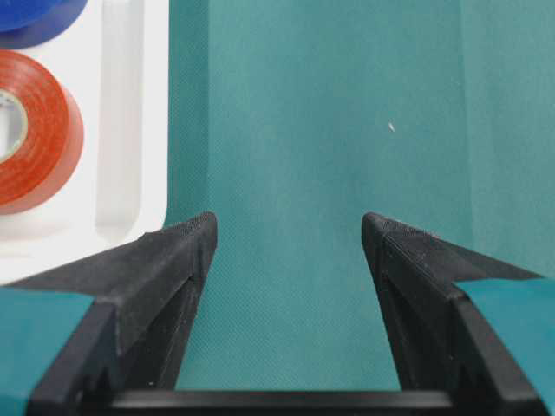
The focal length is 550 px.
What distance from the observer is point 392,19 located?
27.3cm

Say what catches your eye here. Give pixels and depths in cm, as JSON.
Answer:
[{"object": "red-orange roll", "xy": [39, 130], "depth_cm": 23.9}]

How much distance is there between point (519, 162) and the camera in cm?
25.8

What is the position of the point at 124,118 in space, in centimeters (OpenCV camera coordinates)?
(-6.8, -4.1, 26.0)

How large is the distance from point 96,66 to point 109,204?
0.069 meters

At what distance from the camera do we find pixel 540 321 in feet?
0.280

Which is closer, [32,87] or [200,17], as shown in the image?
[32,87]

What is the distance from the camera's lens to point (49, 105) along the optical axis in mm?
241

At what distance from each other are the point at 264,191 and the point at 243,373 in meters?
0.082

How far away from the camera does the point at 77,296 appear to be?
0.091m

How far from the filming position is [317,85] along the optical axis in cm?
26.7

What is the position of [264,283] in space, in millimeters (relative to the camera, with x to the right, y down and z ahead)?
(-1, 36, 247)

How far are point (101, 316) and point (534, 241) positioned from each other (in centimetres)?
21.7

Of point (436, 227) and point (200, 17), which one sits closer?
point (436, 227)

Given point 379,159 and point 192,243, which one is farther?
point 379,159

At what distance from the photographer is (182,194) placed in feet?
0.837

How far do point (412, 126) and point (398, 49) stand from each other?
4.0cm

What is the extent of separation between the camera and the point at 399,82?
0.267 meters
